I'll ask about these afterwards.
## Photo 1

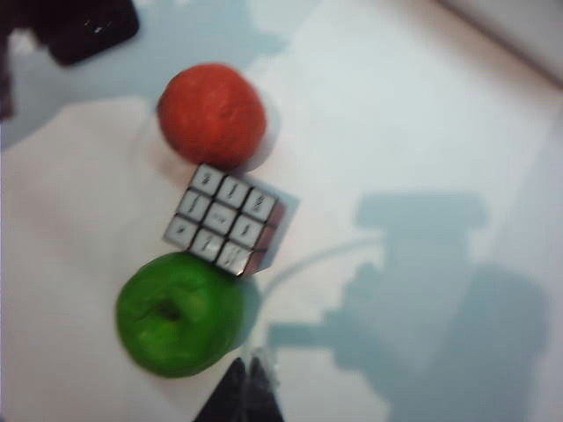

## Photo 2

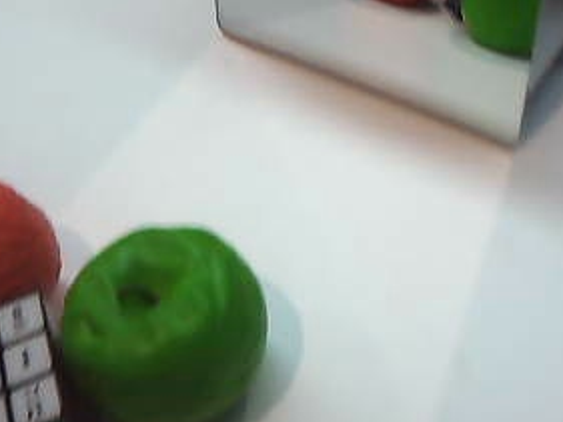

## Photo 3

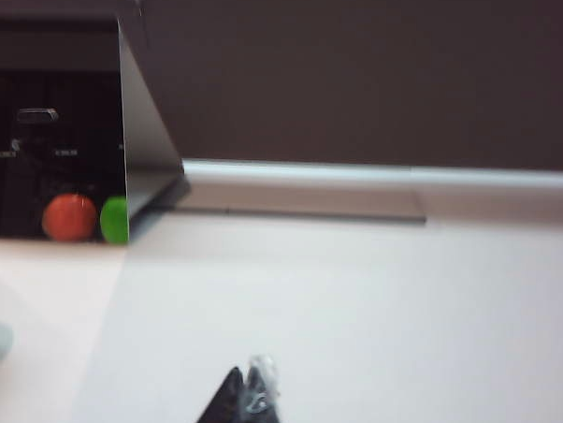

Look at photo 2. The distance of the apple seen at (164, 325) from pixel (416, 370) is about 11.6 cm.
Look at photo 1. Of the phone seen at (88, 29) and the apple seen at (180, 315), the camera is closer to the apple.
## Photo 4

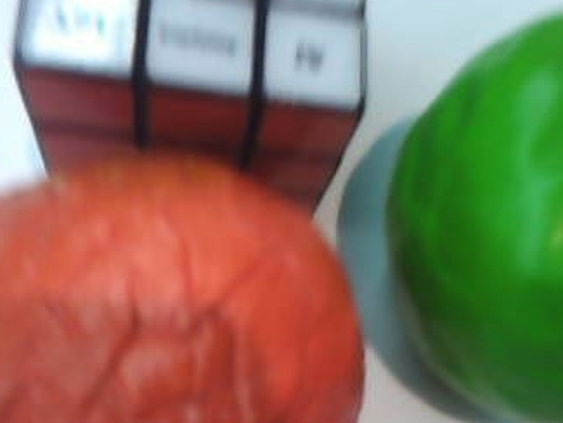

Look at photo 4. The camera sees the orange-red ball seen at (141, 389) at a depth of 10.7 cm.
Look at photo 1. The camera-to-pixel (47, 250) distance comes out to 32.0 cm.
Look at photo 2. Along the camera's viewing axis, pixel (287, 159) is 48.4 cm out.
